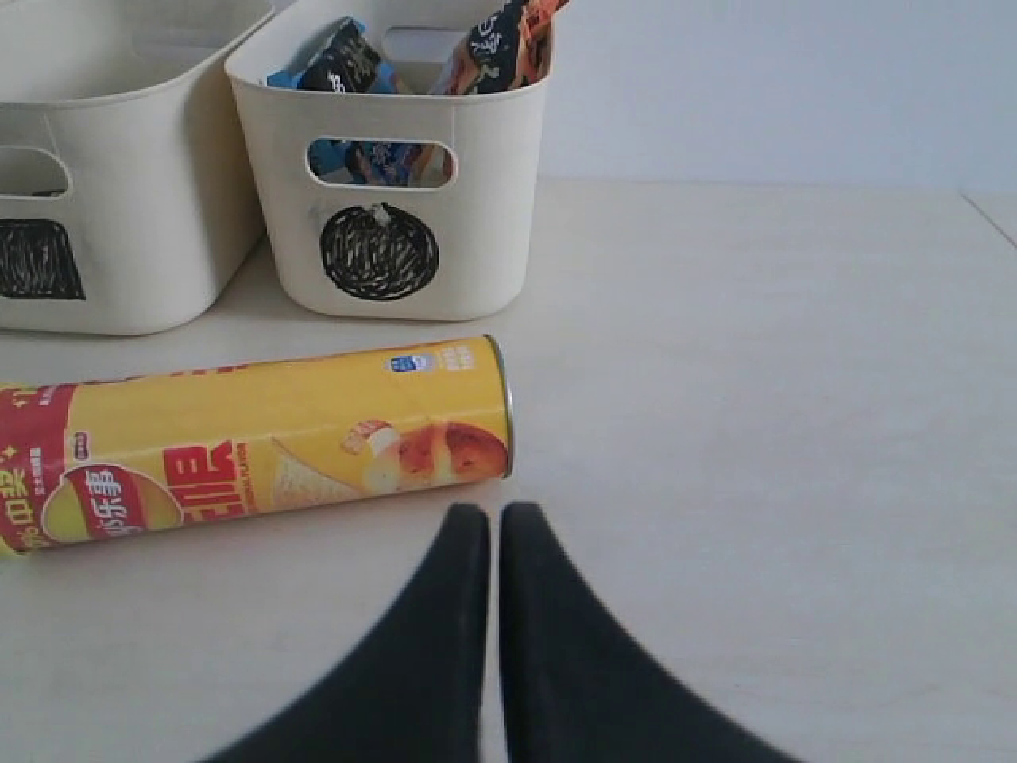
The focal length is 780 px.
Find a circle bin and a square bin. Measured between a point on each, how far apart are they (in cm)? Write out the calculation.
Circle bin: pixel (464, 226), depth ≈ 43.6 cm
Square bin: pixel (132, 213), depth ≈ 41.5 cm
Gap in the image plane ≈ 17.3 cm
Depth gap = 43.6 - 41.5 = 2.1 cm
Total distance = sqrt(gap in the image plane^2 + depth gap^2) = sqrt(17.3^2 + 2.1^2) = 17.4 cm
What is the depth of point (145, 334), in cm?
46.3
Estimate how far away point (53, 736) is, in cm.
27.1
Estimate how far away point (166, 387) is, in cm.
32.4
